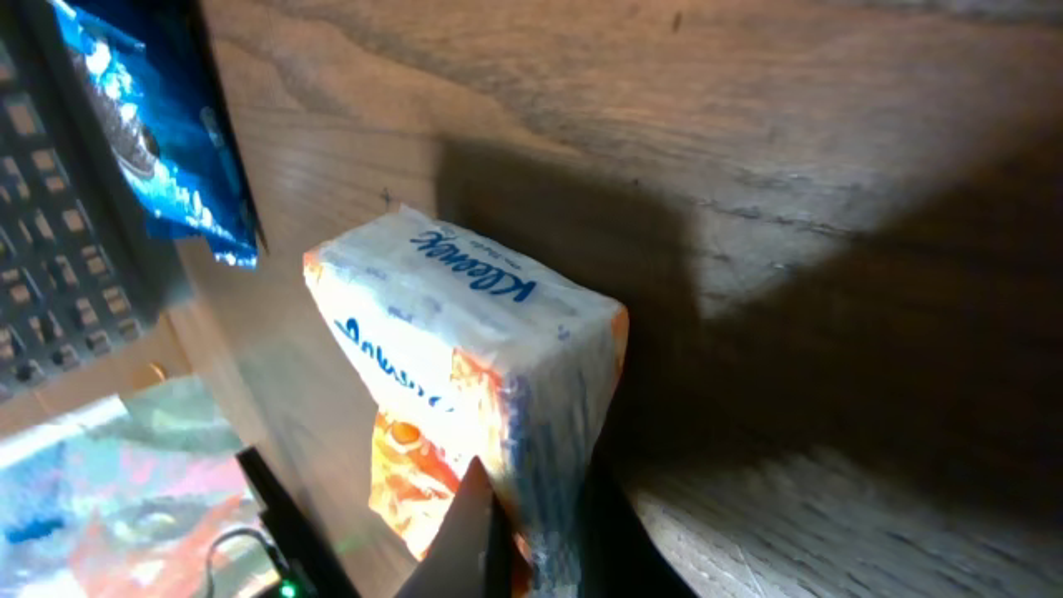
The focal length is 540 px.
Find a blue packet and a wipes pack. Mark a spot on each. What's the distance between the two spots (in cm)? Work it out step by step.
Blue packet: pixel (130, 44), depth ~ 16.0 cm
Wipes pack: pixel (482, 343), depth ~ 7.0 cm
Offset in the image plane ~ 14.0 cm
Depth offset = 16.0 - 7.0 = 9.0 cm
Straight-line distance = sqrt(offset in the image plane**2 + depth offset**2) = sqrt(14.0**2 + 9.0**2) = 16.6 cm
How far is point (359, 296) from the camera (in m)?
0.083
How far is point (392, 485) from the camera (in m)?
0.116
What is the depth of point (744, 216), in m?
0.060
